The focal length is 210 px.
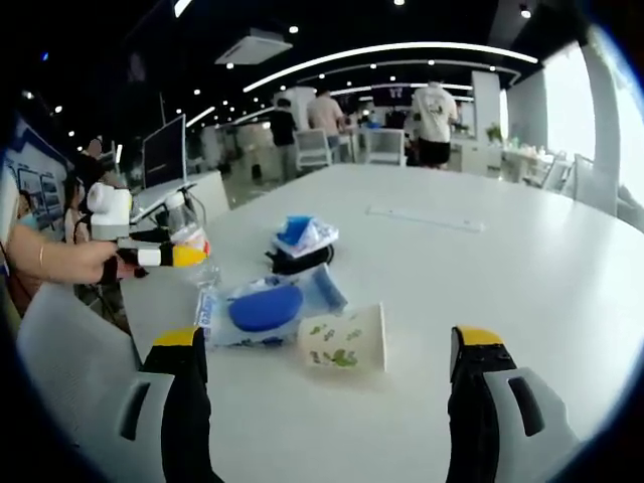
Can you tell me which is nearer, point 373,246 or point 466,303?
point 466,303

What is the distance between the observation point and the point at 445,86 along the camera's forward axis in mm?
3864

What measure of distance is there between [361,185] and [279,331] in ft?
2.052

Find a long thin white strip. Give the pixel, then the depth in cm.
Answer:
(423,215), 48.4 cm

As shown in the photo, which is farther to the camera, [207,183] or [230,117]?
[230,117]

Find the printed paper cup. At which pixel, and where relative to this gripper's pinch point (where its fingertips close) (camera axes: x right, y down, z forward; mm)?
(344, 340), offset (5, 35, 43)

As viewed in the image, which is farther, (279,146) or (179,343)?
(279,146)

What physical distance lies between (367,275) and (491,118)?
5696 millimetres

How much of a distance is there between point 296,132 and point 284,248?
2.682 m

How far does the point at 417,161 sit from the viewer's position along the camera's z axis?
7.933ft

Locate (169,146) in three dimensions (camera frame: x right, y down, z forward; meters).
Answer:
(-0.556, -0.323, 0.556)

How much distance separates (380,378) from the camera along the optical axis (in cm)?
17.7

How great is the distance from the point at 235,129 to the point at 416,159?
4464 mm

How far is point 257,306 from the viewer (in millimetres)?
278

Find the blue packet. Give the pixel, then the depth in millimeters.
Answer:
(267, 306), 277 millimeters

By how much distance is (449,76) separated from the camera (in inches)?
143.43

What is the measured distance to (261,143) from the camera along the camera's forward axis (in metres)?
4.848

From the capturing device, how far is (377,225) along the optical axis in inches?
18.30

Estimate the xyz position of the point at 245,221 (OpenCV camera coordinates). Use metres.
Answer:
(-0.236, -0.045, 0.590)

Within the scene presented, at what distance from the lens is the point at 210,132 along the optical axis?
430.5 centimetres

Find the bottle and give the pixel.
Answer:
(203,274)
